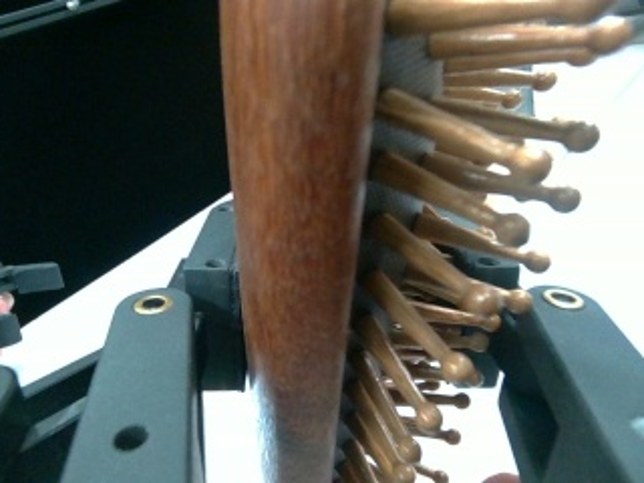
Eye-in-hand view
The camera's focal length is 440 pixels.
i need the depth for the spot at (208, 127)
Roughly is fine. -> approx. 4 ft
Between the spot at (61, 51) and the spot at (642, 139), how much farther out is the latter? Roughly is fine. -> approx. 3 ft
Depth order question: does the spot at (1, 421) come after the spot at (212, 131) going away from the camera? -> no
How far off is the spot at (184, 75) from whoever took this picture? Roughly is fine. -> approx. 4 ft
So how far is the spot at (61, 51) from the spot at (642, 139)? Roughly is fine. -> approx. 7 ft
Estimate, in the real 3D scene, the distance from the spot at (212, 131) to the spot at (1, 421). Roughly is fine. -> approx. 4 ft
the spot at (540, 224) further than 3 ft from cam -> no
